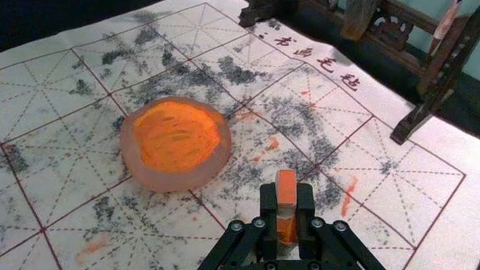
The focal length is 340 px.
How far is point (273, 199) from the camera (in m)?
0.147
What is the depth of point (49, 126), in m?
0.310
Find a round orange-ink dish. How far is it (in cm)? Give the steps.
Position in the image: (176, 143)
Edges: (121, 149), (230, 138)
Apparent size = sqrt((230 - 121)**2 + (149 - 138)**2) = 110 px
Real size ~ 9.3 cm
Distance from the camera = focal length * real size / apparent size = 340 * 9.3 / 110 = 28.7 cm
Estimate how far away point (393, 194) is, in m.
0.288
